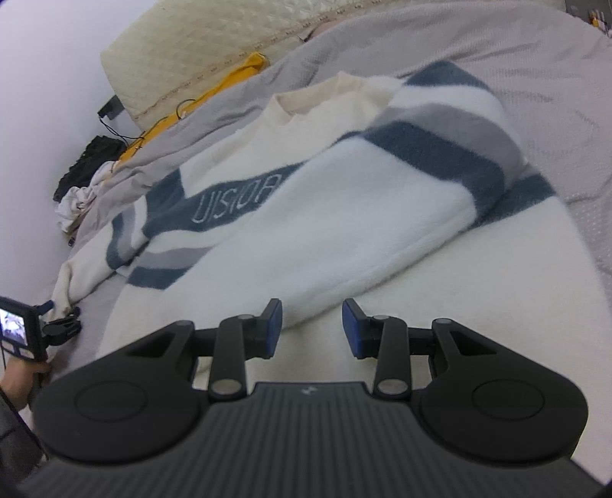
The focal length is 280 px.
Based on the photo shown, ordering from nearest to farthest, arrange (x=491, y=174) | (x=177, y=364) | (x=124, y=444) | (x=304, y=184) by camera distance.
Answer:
(x=124, y=444)
(x=177, y=364)
(x=491, y=174)
(x=304, y=184)

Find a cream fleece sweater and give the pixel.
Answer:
(344, 215)

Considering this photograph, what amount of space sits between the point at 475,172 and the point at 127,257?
45.1cm

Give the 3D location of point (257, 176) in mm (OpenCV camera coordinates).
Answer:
(-68, -78, 342)

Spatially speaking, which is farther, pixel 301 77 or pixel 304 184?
pixel 301 77

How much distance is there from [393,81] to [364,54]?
26.5 centimetres

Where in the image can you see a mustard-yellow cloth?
(230, 82)

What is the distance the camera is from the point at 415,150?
20.5 centimetres

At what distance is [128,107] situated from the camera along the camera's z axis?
0.851 metres

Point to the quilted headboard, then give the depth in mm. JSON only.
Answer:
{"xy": [199, 42], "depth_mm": 717}

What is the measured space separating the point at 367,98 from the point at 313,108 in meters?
0.105

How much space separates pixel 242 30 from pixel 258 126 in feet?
1.777

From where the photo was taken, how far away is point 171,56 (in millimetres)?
738

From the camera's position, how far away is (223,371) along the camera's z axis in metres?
0.063

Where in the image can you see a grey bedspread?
(536, 77)

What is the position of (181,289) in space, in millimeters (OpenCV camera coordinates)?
(-119, 45, 236)

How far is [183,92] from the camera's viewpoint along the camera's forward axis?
830 mm

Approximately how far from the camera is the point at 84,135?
0.999 metres

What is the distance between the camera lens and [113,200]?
59.5 centimetres

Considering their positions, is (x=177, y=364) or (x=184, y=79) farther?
(x=184, y=79)

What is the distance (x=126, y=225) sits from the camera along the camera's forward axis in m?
0.442
